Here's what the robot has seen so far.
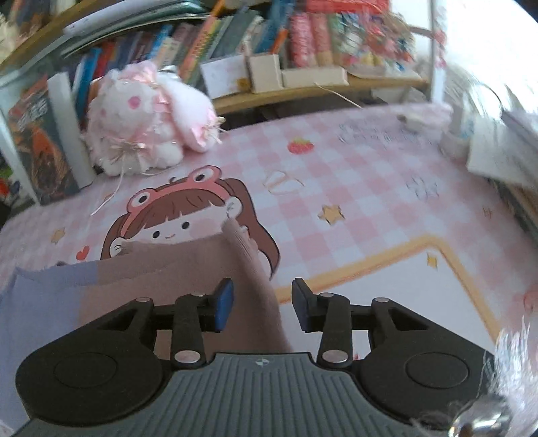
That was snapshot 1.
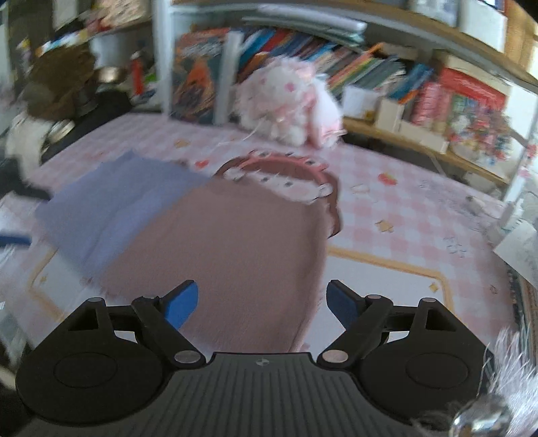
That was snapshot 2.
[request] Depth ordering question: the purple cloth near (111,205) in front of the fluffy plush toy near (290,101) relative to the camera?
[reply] yes
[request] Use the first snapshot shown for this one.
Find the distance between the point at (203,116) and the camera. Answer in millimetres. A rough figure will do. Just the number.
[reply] 337
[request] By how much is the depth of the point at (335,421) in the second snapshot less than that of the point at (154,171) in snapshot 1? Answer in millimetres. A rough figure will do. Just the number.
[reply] 325
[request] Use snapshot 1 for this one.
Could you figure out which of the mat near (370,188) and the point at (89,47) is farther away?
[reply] point at (89,47)
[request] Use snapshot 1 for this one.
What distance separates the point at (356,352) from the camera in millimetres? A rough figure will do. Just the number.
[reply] 150
